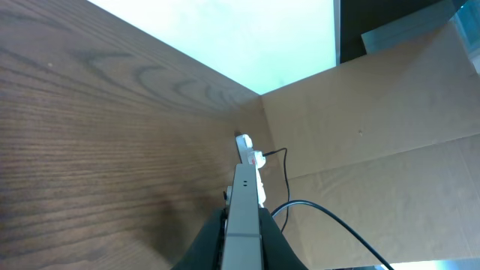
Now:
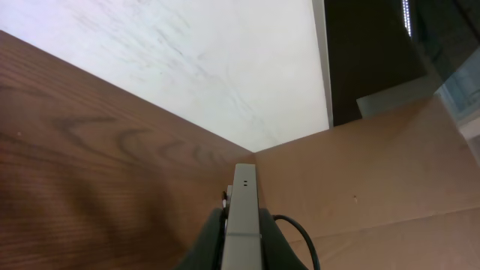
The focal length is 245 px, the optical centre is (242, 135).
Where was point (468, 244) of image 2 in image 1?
[463, 168]
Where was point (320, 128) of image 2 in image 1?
[327, 66]
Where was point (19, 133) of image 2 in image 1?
[50, 64]
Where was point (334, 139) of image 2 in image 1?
[342, 76]
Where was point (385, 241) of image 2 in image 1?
[386, 170]
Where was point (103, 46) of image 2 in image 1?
out of view
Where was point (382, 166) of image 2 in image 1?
[388, 101]
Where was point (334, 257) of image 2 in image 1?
[339, 187]
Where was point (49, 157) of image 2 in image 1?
[79, 87]
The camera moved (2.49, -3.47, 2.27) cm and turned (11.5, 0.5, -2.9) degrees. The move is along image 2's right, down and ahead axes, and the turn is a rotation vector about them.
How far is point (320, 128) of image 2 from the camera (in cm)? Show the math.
Match in image 1: (327, 66)
Lens distortion: small
Corrected for the turn = (327, 66) rotated by (-11.5, -0.5, 2.9) degrees = (324, 121)
Parallax in y = 121 - 128 = -7 px, too small to triangulate
Depth ~ 102.1 cm
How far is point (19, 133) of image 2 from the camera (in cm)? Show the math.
Match in image 1: (50, 64)
Lens distortion: small
Corrected for the turn = (50, 64) rotated by (-11.5, -0.5, 2.9) degrees = (57, 105)
Parallax in x = 57 - 19 = 38 px
Pixels from centre = 57 - 242 = -185 px
Depth = (focal length * move right - pixels from centre * move ahead) / parallax = (245 * 2.49 - (-185) * 2.27) / 38 = (610.05 - (-419.95)) / 38 = 1030 / 38 = 27.1 cm
